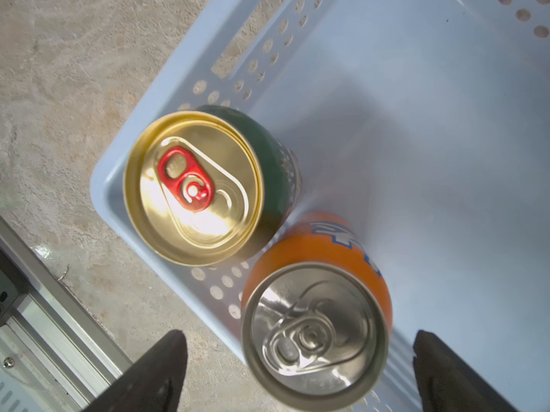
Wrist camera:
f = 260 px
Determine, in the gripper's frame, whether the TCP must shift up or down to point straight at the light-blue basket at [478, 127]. up
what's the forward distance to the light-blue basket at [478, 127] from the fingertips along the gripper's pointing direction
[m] 0.13
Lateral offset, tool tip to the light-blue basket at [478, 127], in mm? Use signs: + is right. 128
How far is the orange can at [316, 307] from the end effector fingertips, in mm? 13
